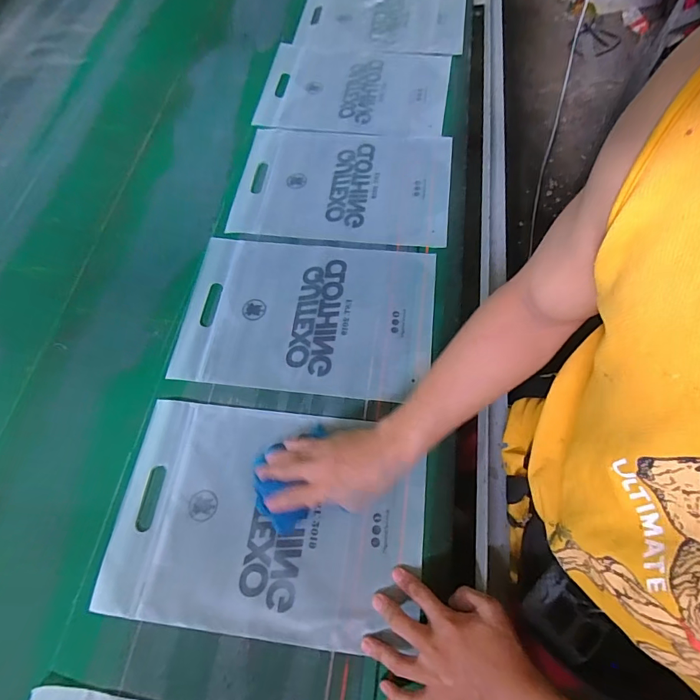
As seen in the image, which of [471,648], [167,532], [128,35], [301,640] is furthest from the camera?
[128,35]

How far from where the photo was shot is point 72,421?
55.4 centimetres

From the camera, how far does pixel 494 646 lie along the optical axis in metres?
0.377

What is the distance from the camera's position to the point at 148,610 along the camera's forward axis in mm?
460

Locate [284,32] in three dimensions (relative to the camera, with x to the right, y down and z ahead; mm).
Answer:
(-143, -690, 891)

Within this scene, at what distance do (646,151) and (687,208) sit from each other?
0.035 meters

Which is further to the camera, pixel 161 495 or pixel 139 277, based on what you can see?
pixel 139 277

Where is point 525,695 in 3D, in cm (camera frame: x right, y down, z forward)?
(14.9, 29.3, 34.8)

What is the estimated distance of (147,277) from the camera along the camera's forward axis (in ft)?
2.186

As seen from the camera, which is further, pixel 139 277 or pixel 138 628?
pixel 139 277

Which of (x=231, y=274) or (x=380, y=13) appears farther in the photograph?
(x=380, y=13)

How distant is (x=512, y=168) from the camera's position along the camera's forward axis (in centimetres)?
182.4

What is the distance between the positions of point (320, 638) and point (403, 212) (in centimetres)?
60.6

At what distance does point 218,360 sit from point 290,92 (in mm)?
587

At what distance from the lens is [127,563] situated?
1.590 ft

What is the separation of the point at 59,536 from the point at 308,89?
0.865 m

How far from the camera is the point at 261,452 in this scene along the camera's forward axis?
53.1 cm

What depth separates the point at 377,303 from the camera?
61.4 centimetres

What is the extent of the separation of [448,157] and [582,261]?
0.526m

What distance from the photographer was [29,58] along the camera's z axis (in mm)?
895

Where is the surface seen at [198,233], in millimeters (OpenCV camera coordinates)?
(-255, -196, 689)

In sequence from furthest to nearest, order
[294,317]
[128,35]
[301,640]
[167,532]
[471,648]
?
1. [128,35]
2. [294,317]
3. [167,532]
4. [301,640]
5. [471,648]

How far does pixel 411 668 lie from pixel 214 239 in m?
0.634
